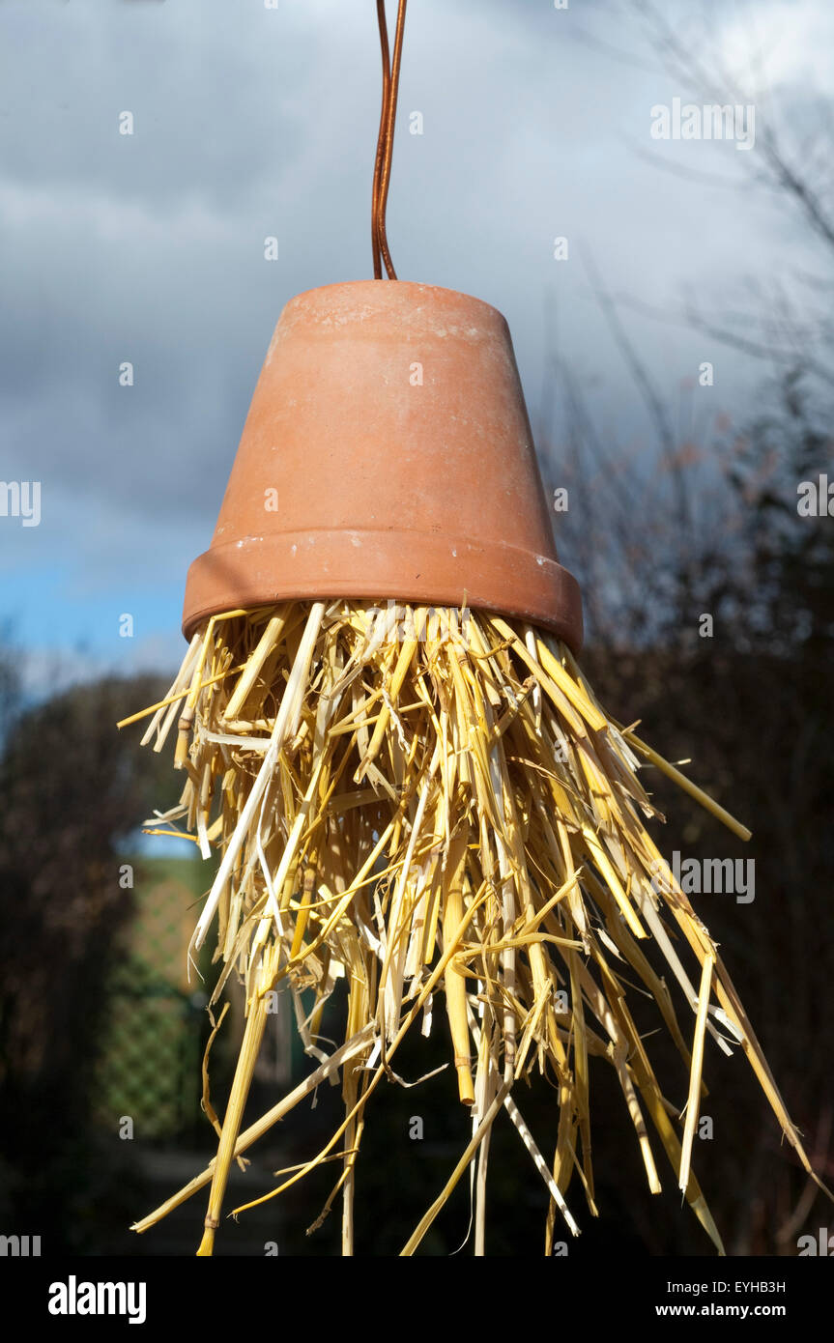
The scene depth at the upside-down clay pot at (387,465) is 51 cm.
The true width of the hanging straw bundle at (441,880) is 22 cm.
Side to side, the width of the upside-down clay pot at (387,465) is about 12 cm.
